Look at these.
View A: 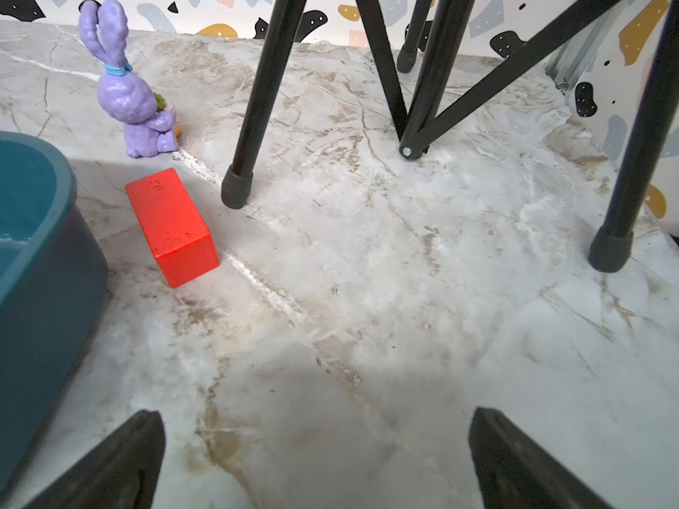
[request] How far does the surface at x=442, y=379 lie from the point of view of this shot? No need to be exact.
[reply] 6 inches.
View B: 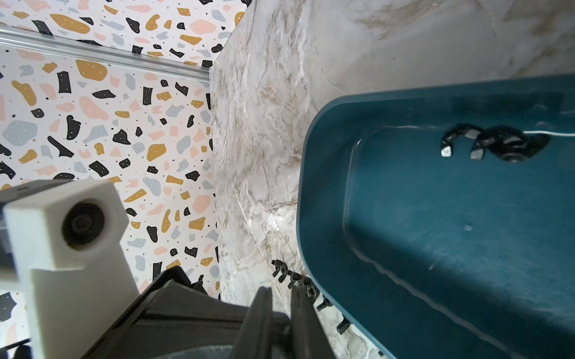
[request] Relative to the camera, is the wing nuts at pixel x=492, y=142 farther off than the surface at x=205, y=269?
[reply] No.
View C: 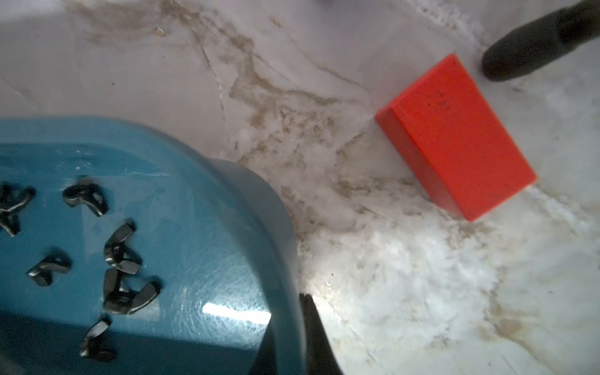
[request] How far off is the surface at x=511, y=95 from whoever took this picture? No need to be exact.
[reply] 4 inches.
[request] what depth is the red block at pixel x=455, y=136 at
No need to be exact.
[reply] 3 inches.
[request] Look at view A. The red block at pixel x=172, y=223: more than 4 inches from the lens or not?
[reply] Yes.
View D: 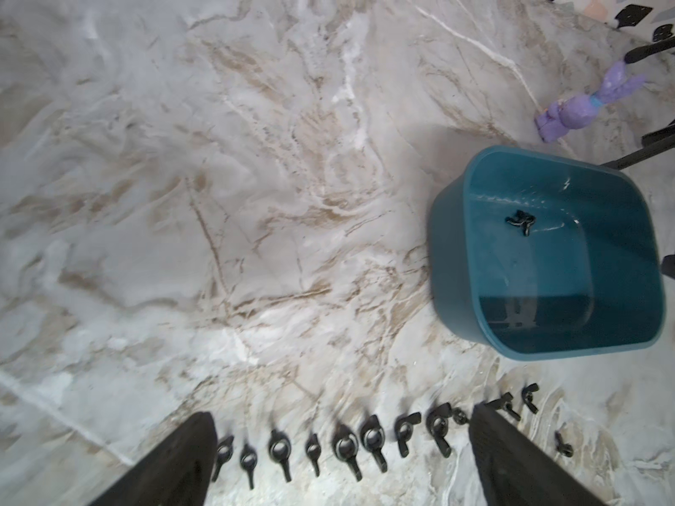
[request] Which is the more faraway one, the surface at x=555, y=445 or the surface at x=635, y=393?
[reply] The surface at x=635, y=393.
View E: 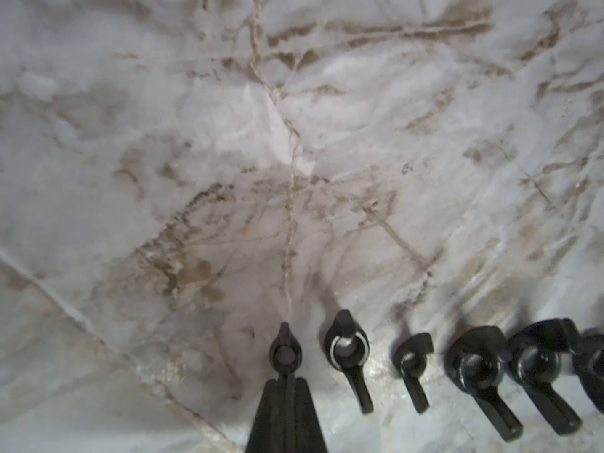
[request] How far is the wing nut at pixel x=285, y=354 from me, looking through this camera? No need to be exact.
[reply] 4 inches.
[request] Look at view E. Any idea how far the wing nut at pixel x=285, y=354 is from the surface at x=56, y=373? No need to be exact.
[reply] 3 inches.
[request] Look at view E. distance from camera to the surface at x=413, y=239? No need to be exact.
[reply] 4 inches.
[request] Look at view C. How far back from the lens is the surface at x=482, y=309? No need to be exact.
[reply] 5 inches.
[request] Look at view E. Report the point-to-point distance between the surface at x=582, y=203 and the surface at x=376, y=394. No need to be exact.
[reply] 4 inches.
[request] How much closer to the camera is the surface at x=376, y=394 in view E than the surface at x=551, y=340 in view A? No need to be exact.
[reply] 3 inches.
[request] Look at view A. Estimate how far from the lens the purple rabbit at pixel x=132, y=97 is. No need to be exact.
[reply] 8 inches.
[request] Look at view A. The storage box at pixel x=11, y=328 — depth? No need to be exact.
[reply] 4 inches.
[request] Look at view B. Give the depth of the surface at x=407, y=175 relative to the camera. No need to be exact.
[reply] 8 inches.
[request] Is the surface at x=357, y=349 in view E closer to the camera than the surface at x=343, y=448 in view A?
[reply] Yes.
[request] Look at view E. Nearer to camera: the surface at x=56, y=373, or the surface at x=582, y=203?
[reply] The surface at x=56, y=373.
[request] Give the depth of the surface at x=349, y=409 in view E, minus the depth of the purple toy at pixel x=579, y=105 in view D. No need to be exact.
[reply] -8 inches.
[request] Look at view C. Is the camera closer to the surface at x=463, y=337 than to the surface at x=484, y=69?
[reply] No.
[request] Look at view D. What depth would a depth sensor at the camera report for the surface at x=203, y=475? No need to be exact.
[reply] 3 inches.
